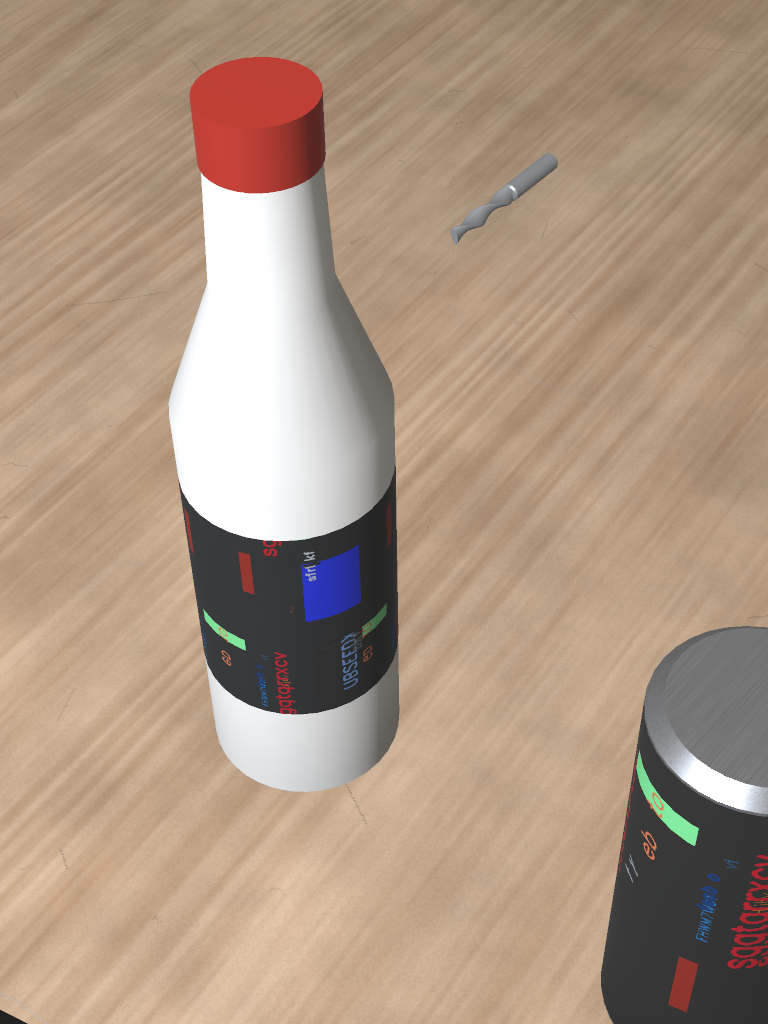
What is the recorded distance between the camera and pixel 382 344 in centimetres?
66.4

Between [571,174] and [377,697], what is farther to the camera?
[571,174]

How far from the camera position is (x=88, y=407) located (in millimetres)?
640

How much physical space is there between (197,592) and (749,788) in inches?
7.21

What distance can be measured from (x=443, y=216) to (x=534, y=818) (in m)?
0.315

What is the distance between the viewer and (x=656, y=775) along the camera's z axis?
0.368 m

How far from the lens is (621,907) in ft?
1.374

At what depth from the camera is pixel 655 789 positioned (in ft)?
1.219

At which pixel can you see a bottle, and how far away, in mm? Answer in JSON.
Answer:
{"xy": [285, 449], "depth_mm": 411}

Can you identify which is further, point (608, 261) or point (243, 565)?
point (608, 261)

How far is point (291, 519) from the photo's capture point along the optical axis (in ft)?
1.395

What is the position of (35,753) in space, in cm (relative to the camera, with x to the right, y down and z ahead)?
(-11.2, 7.8, 52.5)

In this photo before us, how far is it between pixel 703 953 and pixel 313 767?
0.489 ft

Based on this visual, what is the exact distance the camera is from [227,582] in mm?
450

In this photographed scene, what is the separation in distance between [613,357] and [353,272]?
0.393 ft

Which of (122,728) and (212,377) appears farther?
(122,728)

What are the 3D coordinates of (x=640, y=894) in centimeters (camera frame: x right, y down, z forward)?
(6.3, 9.4, 40.1)

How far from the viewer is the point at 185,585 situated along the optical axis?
57.4 centimetres
